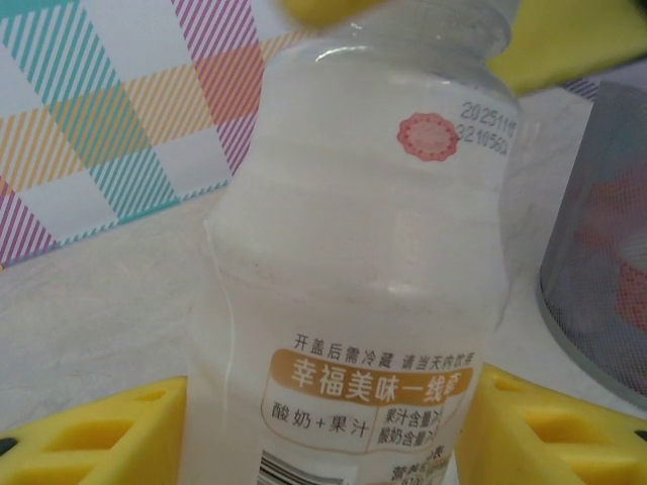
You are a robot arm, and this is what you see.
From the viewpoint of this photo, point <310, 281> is 6.1 centimetres away.
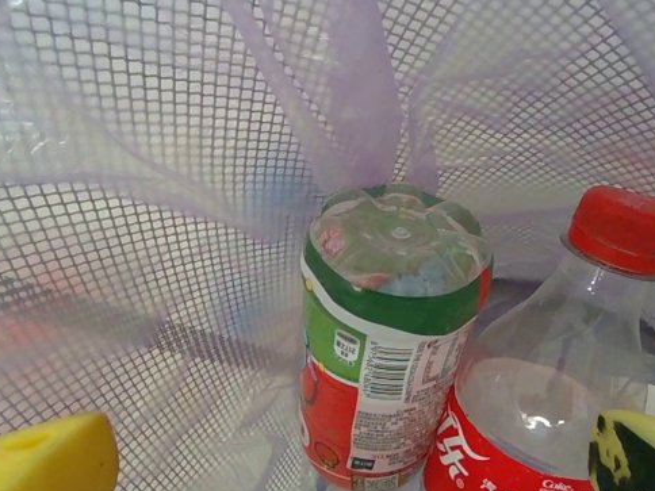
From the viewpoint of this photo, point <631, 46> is 11.1 centimetres away.
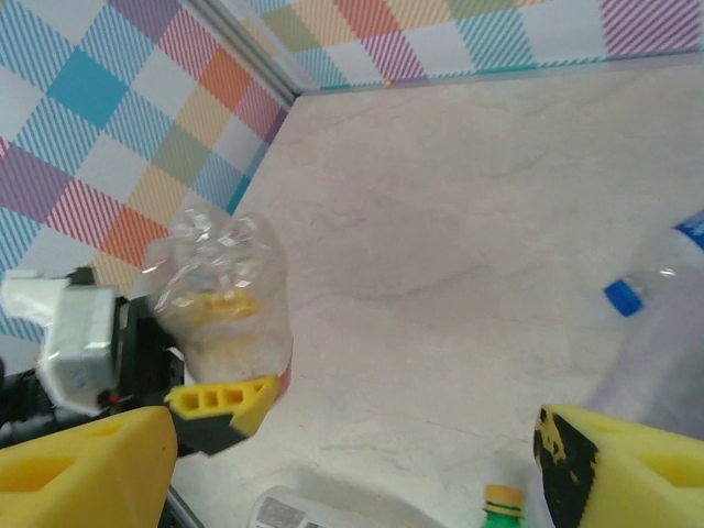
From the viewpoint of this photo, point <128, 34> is 69.0 centimetres away.
